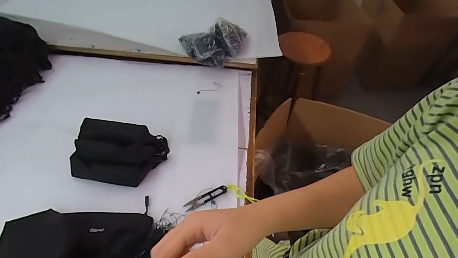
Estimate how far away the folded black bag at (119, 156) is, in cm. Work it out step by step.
Opposite edges: (74, 144), (167, 159)
Real size ≈ 22.1 cm
Size in pixels = √((167 - 74)² + (159 - 144)²) = 94 px
Focal length ≈ 260 px
Distance from the camera = focal length · real size / size in pixels = 260 · 22.1 / 94 = 61.1 cm
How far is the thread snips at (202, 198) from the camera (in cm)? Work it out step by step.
Opposite edges: (183, 207), (225, 185)
Real size ≈ 10.6 cm
Size in pixels = √((225 - 183)² + (207 - 185)²) = 47 px
Distance from the camera = focal length · real size / size in pixels = 260 · 10.6 / 47 = 58.6 cm
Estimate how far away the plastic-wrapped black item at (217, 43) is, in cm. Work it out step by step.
Opposite edges: (190, 57), (244, 30)
Real size ≈ 20.2 cm
Size in pixels = √((244 - 190)² + (57 - 30)²) = 60 px
Distance from the camera = focal length · real size / size in pixels = 260 · 20.2 / 60 = 87.5 cm
